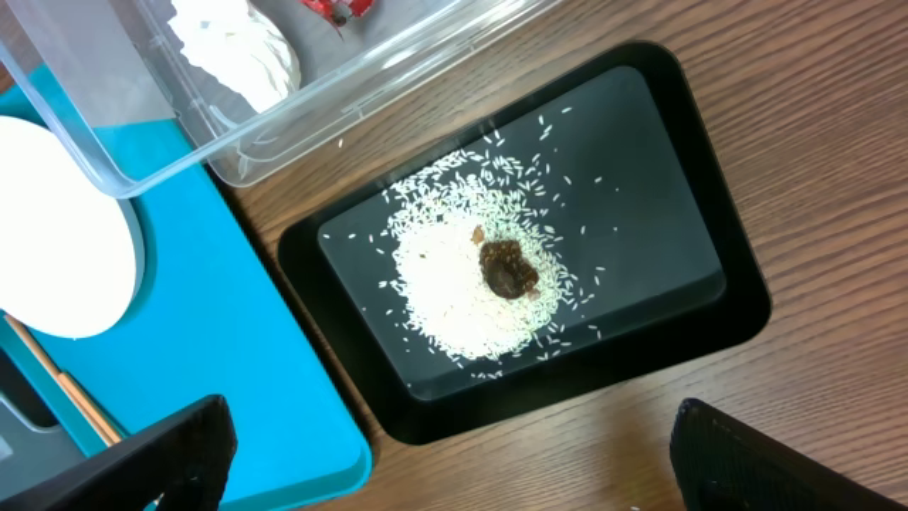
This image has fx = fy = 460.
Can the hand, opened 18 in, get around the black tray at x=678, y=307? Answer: yes
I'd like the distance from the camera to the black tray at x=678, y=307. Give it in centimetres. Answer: roughly 31.1 cm
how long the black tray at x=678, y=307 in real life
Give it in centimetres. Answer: roughly 28.5 cm
